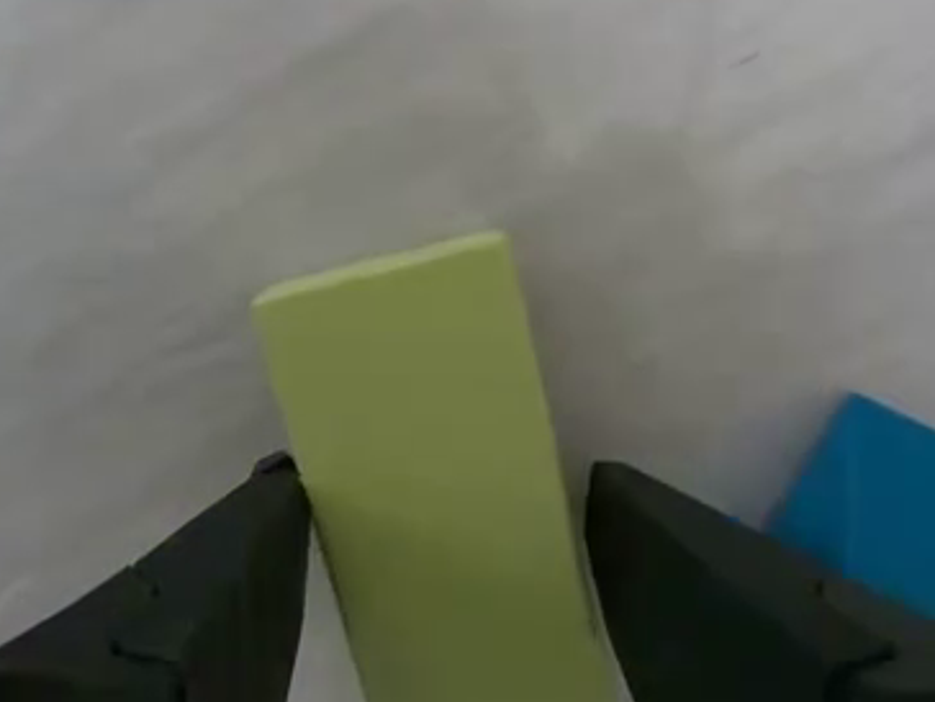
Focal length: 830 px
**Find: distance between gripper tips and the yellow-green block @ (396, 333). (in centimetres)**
2.8

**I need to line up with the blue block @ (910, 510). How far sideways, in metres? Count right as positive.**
+0.051

